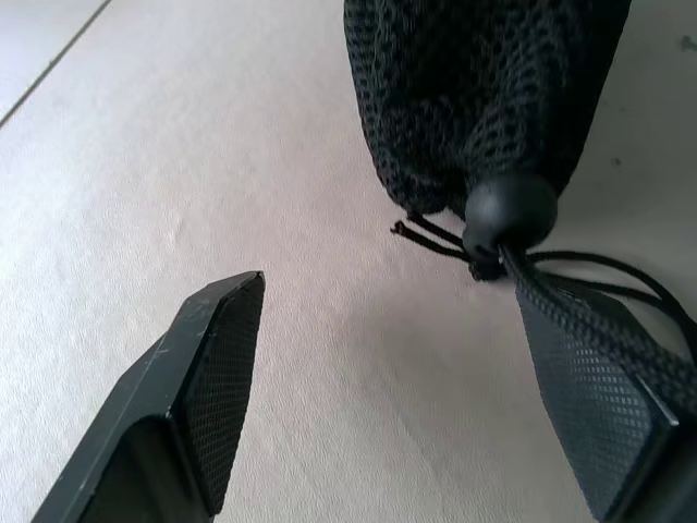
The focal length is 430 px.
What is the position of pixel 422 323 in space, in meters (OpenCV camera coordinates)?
(0.019, 0.015, 0.112)

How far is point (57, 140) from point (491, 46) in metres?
0.161

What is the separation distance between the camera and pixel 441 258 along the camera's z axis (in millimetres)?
119

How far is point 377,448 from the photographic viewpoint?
0.102m

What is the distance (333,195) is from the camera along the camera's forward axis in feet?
0.441

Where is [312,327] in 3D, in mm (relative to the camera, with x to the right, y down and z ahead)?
(-10, 17, 118)

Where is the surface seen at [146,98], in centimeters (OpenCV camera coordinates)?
(-7.9, -6.5, 16.7)

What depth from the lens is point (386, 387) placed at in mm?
107

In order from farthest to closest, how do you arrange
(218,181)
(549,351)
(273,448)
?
1. (218,181)
2. (273,448)
3. (549,351)

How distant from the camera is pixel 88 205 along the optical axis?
14.9 centimetres

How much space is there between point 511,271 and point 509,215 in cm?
1.2

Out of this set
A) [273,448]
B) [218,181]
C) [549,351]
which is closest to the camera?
[549,351]

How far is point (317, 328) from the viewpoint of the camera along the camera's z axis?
4.63 inches

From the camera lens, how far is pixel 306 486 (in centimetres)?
10.2

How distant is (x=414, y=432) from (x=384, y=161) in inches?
2.59

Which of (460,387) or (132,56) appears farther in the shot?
(132,56)

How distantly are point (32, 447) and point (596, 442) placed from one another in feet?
0.448

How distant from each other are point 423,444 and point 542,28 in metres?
0.093

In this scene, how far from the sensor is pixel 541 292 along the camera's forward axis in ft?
0.246

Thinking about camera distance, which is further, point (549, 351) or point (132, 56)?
point (132, 56)

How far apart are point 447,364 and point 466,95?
0.064m

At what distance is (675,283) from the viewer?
4.01 inches

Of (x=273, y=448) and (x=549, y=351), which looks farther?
(x=273, y=448)
